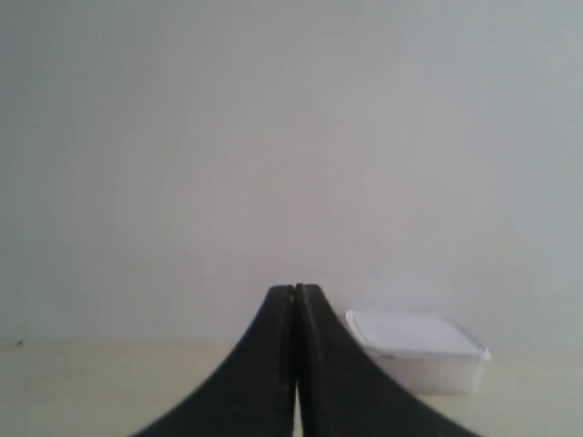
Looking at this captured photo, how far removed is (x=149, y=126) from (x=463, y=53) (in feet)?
1.47

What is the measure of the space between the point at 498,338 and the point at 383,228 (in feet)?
0.92

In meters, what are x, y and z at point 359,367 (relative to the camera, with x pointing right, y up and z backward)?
(0.012, -0.029, -0.078)

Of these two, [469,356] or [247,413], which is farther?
[469,356]

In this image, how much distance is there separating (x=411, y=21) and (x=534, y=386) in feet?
1.82

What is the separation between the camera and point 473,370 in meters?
0.60

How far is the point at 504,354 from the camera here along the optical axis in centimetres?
75.5

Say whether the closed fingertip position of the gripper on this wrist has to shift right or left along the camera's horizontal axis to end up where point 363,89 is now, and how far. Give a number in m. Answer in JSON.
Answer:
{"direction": "right", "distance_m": 0.101}

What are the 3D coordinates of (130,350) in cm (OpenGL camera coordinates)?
(-23.0, -22.1, -65.3)

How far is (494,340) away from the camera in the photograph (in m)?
0.74

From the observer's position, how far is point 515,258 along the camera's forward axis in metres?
0.71

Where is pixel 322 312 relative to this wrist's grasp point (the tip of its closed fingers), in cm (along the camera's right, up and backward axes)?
(0.5, 0.7, 2.1)

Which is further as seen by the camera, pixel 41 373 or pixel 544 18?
pixel 544 18

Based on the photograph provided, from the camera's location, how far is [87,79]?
58.5 cm

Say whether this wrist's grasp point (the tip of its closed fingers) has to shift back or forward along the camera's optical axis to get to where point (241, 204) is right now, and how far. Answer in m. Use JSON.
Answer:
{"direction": "forward", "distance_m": 0.522}

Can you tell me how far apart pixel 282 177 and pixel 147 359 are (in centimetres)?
31.8

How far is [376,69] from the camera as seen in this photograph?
2.065 feet

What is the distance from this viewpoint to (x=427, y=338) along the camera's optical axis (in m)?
0.64

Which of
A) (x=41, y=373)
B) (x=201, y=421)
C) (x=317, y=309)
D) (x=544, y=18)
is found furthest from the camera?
(x=544, y=18)

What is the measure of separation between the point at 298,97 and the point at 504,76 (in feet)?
0.99

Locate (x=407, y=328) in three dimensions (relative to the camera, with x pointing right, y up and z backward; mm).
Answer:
(175, -193, -670)

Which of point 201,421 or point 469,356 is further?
point 469,356

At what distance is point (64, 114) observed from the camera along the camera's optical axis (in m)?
0.59

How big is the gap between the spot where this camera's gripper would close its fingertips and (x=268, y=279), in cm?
55.8

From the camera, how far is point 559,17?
25.56 inches

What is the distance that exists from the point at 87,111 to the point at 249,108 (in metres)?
0.21

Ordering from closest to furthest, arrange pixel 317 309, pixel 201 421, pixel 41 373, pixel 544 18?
pixel 201 421 < pixel 317 309 < pixel 41 373 < pixel 544 18
